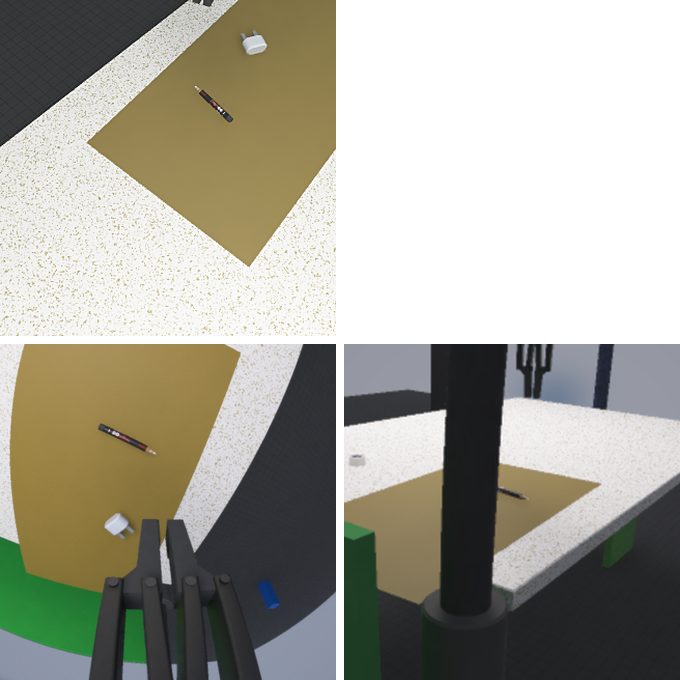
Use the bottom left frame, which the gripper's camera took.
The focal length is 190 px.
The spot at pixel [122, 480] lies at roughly 28 centimeters from the camera.
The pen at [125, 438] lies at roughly 24 centimeters from the camera.
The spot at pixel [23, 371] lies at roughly 16 centimeters from the camera.
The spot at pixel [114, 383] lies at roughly 20 centimeters from the camera.
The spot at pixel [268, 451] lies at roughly 97 centimeters from the camera.
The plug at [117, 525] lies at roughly 30 centimeters from the camera.
